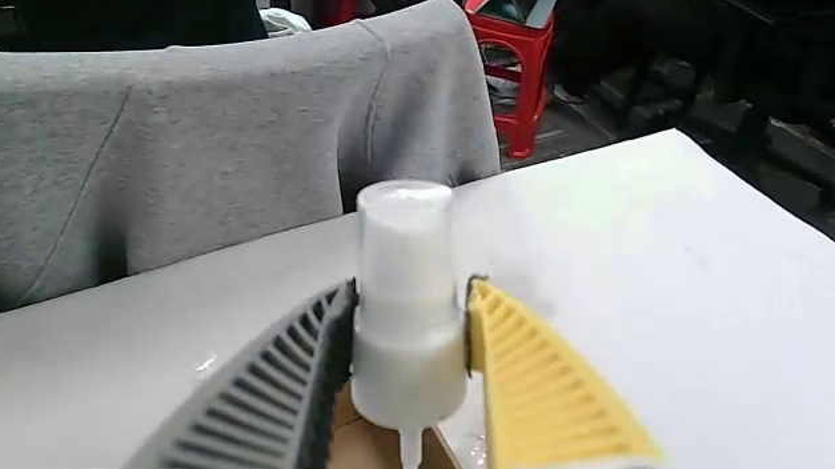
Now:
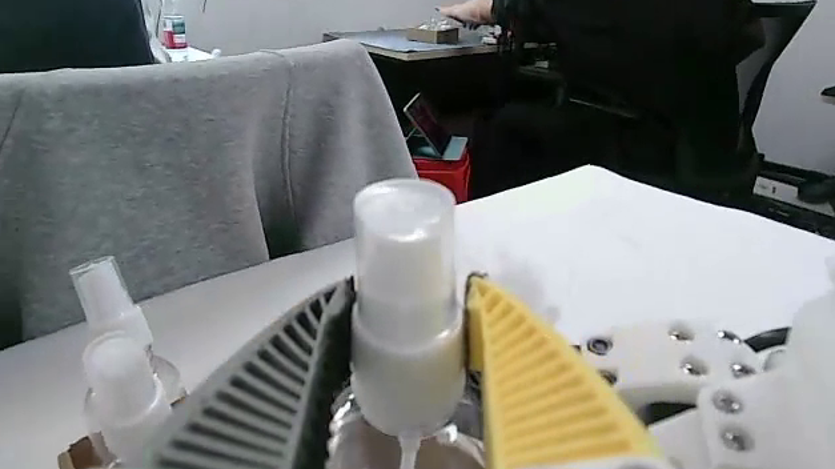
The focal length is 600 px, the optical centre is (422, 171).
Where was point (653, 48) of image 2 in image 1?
out of view
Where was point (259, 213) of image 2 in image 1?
[338, 181]
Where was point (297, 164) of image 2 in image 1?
[379, 136]
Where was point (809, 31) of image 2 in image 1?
out of view
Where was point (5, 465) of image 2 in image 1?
[122, 418]
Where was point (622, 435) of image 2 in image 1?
on the gripper
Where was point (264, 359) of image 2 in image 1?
on the gripper
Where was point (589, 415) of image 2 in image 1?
on the gripper
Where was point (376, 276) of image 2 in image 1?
moved
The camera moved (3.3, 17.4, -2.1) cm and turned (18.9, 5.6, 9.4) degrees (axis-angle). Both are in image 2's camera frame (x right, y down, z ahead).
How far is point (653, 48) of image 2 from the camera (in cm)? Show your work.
Match in image 1: out of view, so can't triangulate
Estimated depth ~ 141.6 cm
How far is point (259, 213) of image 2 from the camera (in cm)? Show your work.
Match in image 1: (338, 181)
Lens distortion: small
With the camera's turn undone = (338, 181) rotated by (-18.9, -5.6, -9.4) degrees = (289, 410)
Parallax in y = 410 - 213 = 197 px
Pixels from centre = 410 - 171 = 239 px
Depth = (focal length * move down - pixels from centre * move ahead) / parallax = (600 * 17.4 - 239 * (-2.1)) / 197 = (10440 - (-501.9)) / 197 = 10941.9 / 197 = 55.5 cm
